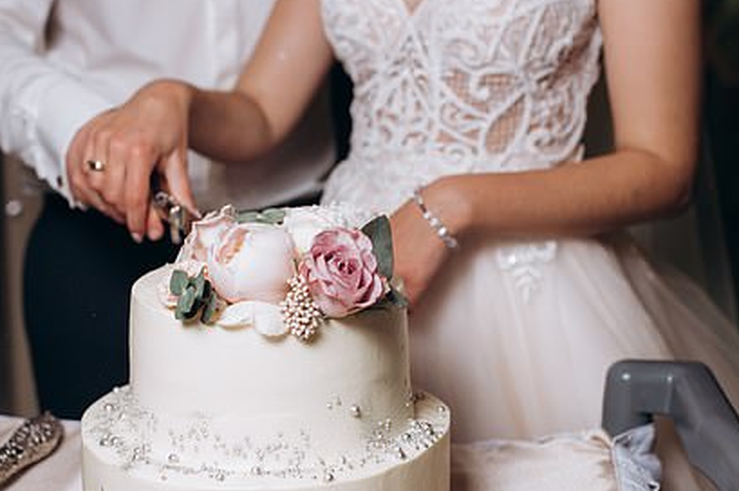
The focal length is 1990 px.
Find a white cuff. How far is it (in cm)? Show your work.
Pixel: (62, 129)
Endpoints: (47, 183), (76, 82)
Size in pixels = √((76 − 47)² + (183 − 82)²) = 105 px
Actual size ≈ 10.0 cm
Depth = focal length × actual size / size in pixels = 1990 × 10.0 / 105 = 189.5 cm
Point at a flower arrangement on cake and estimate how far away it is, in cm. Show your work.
Pixel: (282, 269)
Endpoints: (161, 286), (392, 262)
Size in pixels = √((392 − 161)² + (286 − 262)²) = 232 px
Actual size ≈ 15.4 cm
Depth = focal length × actual size / size in pixels = 1990 × 15.4 / 232 = 132.1 cm
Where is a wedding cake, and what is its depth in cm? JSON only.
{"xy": [273, 421], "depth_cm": 133.1}
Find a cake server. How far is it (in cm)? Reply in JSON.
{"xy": [9, 464], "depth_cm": 155.5}
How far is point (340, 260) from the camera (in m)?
1.311
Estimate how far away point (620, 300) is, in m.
1.936
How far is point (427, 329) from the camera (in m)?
1.927
